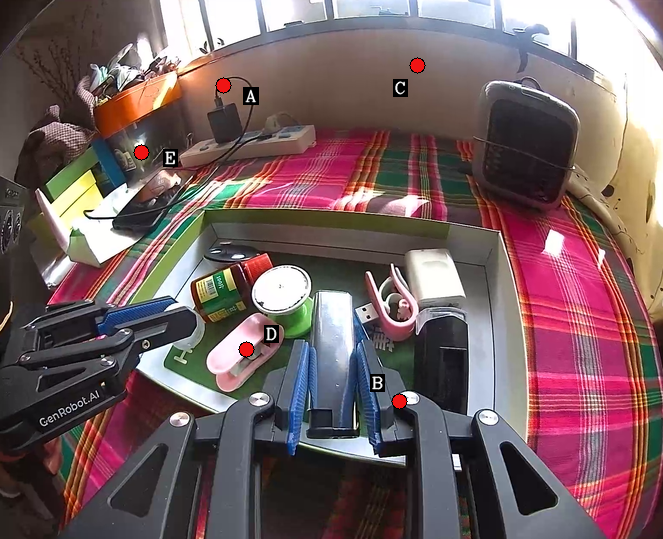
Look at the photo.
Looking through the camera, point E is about 431 mm away.
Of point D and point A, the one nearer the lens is point D.
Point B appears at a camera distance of 73 mm.
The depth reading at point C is 314 mm.
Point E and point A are 231 mm apart.
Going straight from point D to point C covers 454 mm.
